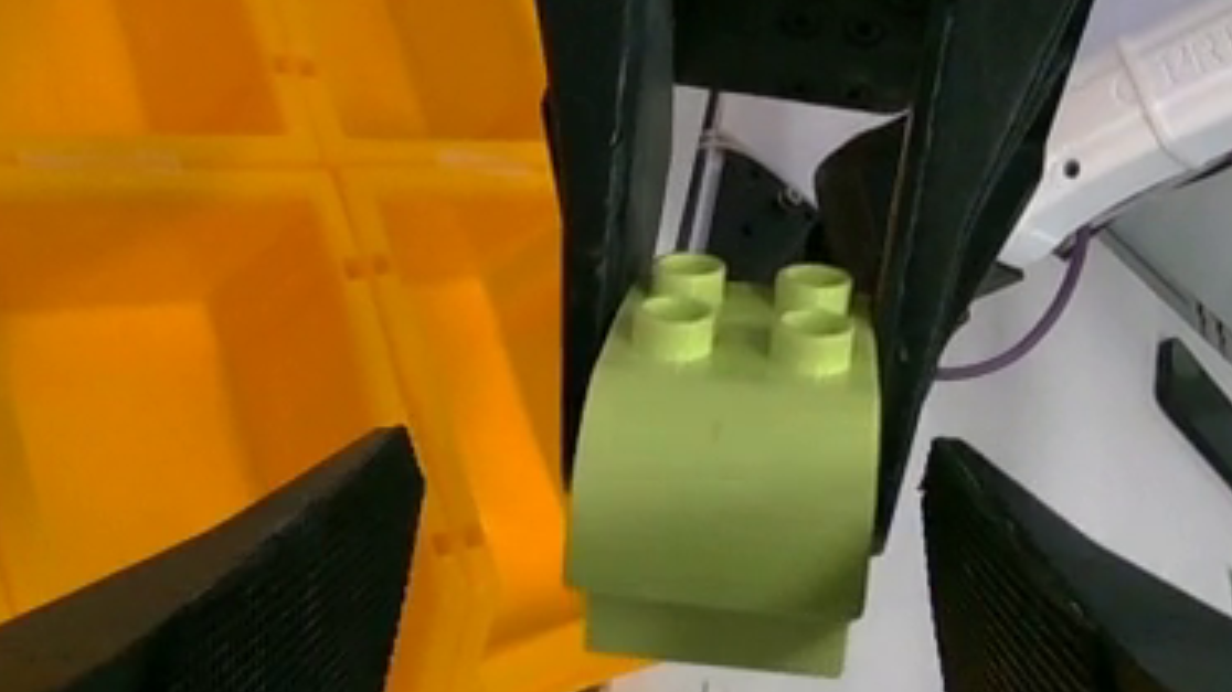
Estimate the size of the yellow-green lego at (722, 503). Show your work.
Actual span ~ 4.7 cm
Edge pixels: (706, 664), (744, 285)
Span in pixels = sqrt((744 - 706)**2 + (664 - 285)**2) = 381 px
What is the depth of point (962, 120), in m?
0.15
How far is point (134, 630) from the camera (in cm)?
8.9
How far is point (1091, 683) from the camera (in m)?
0.08
